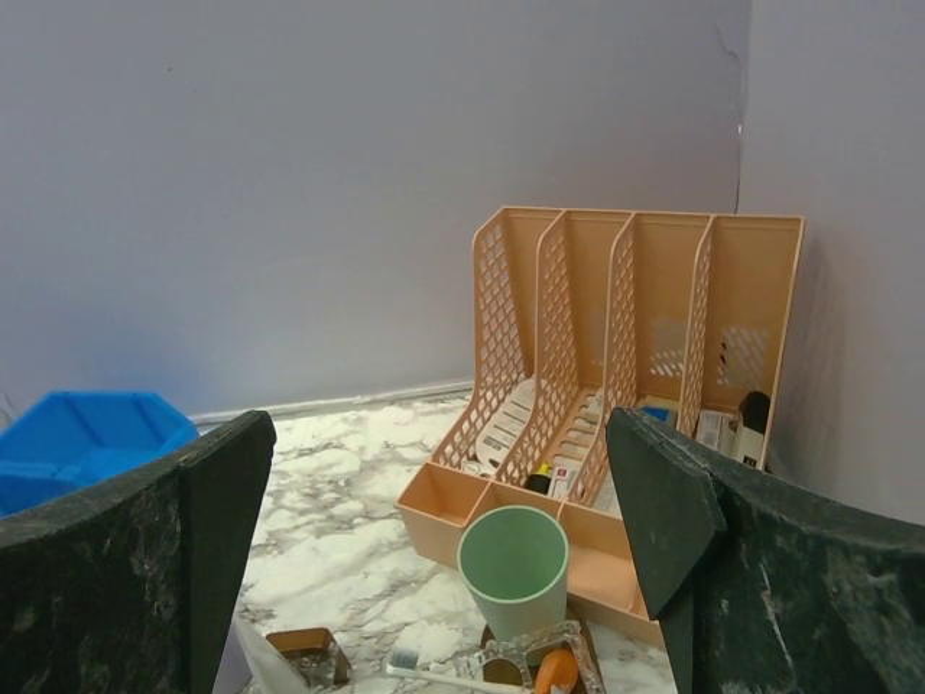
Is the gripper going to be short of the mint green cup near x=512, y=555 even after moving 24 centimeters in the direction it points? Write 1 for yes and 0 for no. 0
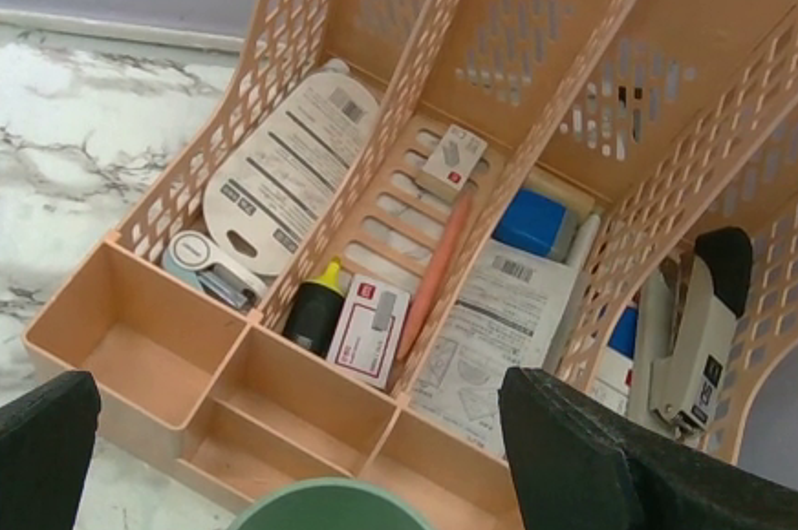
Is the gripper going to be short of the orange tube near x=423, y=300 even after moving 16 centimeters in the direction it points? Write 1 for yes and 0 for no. 1
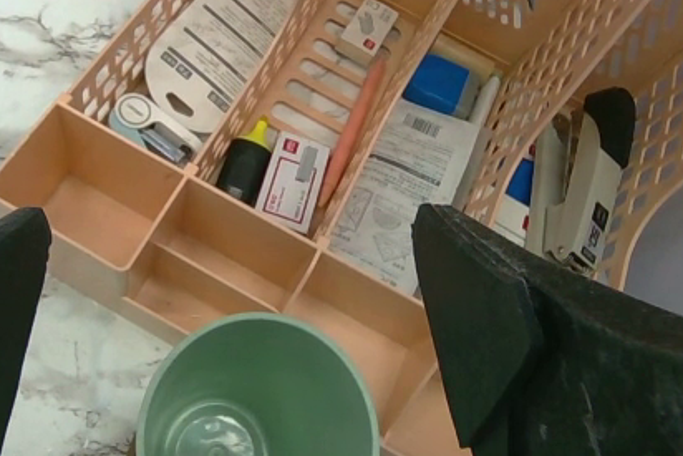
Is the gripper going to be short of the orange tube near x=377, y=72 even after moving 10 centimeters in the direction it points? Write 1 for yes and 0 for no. 1
